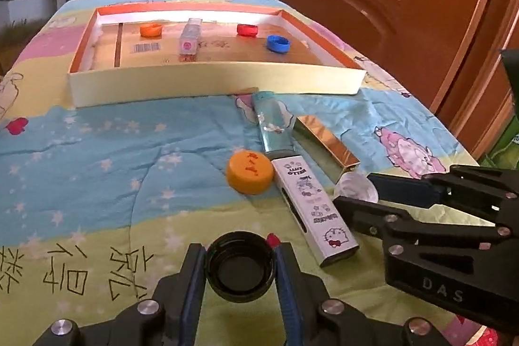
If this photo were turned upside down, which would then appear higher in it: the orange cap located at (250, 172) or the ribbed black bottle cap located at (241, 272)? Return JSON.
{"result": "the ribbed black bottle cap"}
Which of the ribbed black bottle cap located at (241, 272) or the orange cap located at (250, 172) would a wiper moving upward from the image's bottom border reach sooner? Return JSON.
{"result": "the ribbed black bottle cap"}
